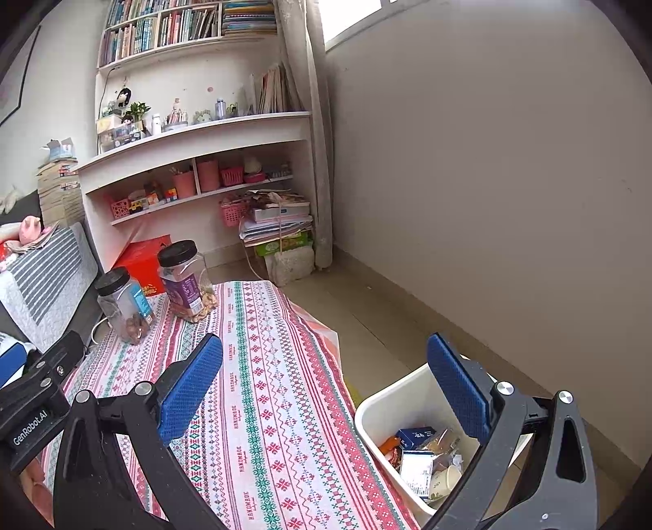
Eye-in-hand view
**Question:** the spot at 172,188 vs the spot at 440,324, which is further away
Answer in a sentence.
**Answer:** Comparing the spot at 172,188 with the spot at 440,324, the object at greater depth is the spot at 172,188.

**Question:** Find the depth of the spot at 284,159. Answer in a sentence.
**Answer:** The distance from the camera to the spot at 284,159 comes out to 122.9 cm.

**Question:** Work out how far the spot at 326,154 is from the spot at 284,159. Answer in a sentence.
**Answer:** The spot at 326,154 and the spot at 284,159 sit about 32.4 cm from each other.

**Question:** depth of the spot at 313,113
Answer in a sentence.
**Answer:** The distance from the camera to the spot at 313,113 is 88.5 cm.

